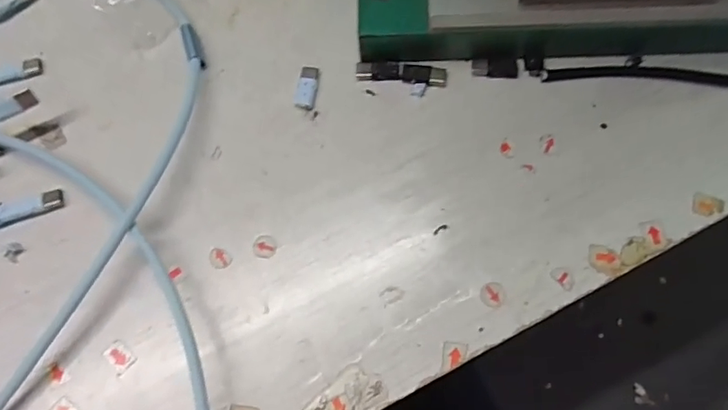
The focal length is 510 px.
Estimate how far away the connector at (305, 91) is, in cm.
23.0
